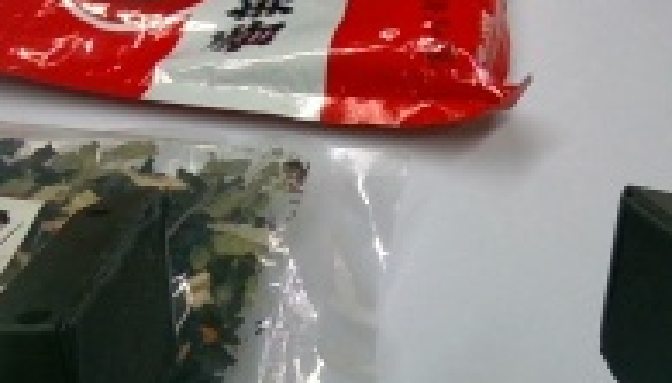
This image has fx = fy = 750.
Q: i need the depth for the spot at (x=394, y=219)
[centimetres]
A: about 21.4 centimetres
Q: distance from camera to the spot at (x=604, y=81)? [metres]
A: about 0.265 metres
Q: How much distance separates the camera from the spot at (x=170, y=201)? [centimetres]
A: about 19.3 centimetres
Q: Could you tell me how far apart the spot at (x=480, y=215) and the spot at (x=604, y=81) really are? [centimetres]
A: about 8.4 centimetres
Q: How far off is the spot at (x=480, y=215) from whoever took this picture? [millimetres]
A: about 216 millimetres
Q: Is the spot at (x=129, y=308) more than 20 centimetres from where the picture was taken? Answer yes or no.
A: no
